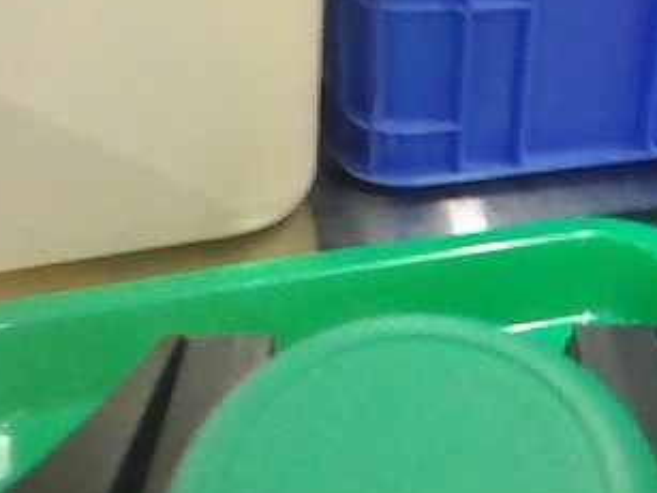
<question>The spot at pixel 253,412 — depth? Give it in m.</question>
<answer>Maybe 0.087 metres.</answer>
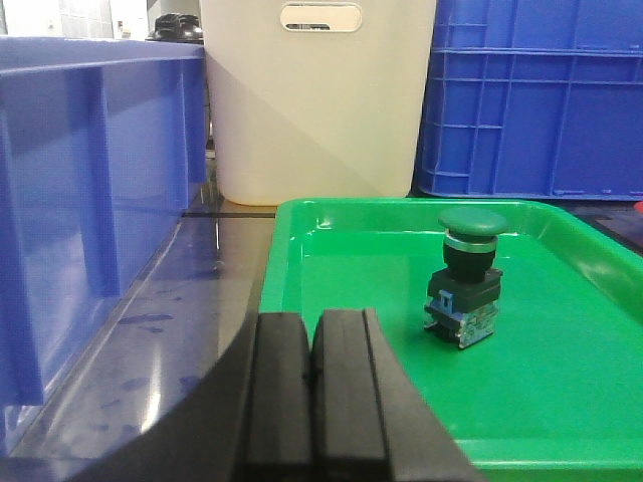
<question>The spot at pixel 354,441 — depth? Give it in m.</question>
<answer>Maybe 0.071 metres.</answer>
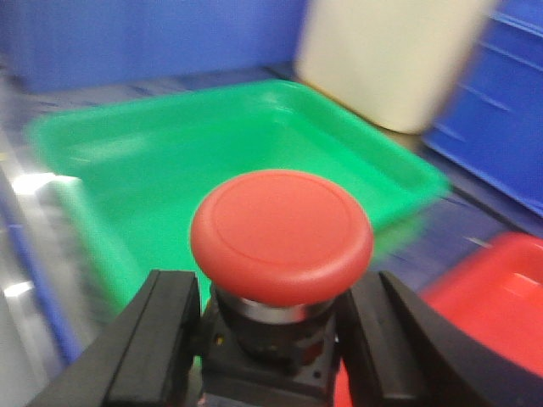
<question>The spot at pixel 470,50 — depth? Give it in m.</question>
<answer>Maybe 0.480 metres.</answer>
